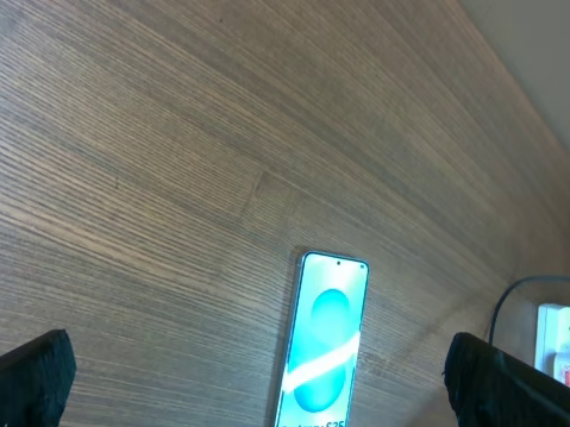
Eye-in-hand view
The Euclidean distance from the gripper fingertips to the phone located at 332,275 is 212 millimetres.
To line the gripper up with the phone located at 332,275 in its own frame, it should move 52 millimetres right and 102 millimetres down.
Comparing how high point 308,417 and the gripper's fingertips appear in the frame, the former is lower.
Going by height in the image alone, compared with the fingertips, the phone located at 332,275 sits higher.
